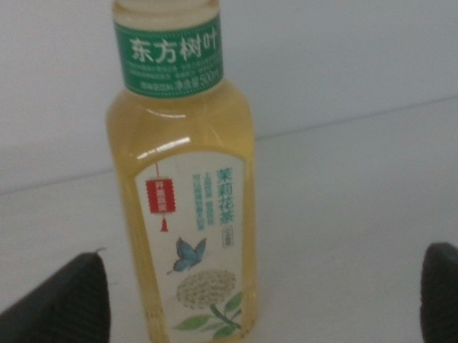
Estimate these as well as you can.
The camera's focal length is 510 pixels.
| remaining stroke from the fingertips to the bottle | 9 cm |
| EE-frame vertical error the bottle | 1 cm up |
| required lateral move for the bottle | Left |
